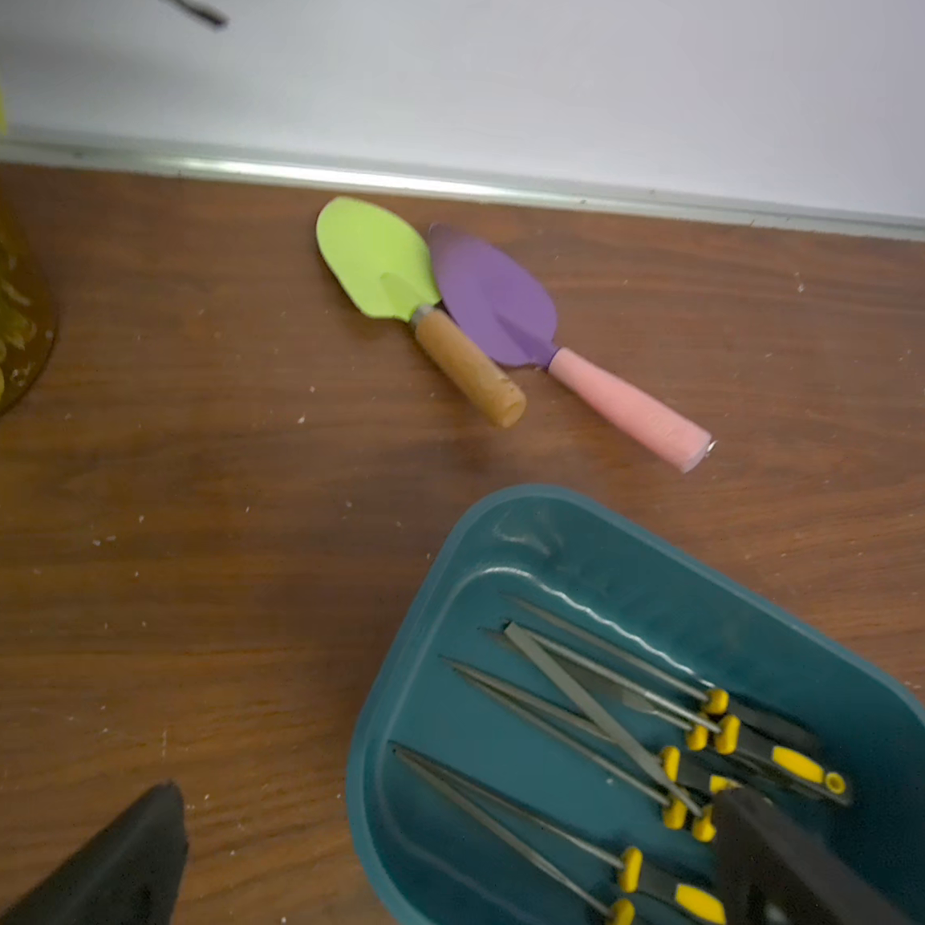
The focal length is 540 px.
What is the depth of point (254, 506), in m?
0.275
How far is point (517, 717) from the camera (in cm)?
26.0
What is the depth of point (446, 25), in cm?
32.3
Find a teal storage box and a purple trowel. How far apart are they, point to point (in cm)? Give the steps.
Teal storage box: pixel (545, 545), depth ≈ 26.2 cm
Purple trowel: pixel (501, 307), depth ≈ 35.2 cm
Gap across the image ≈ 13.7 cm
Depth gap = 35.2 - 26.2 = 9.0 cm
Straight-line distance = sqrt(gap across the image^2 + depth gap^2) = sqrt(13.7^2 + 9.0^2) = 16.4 cm
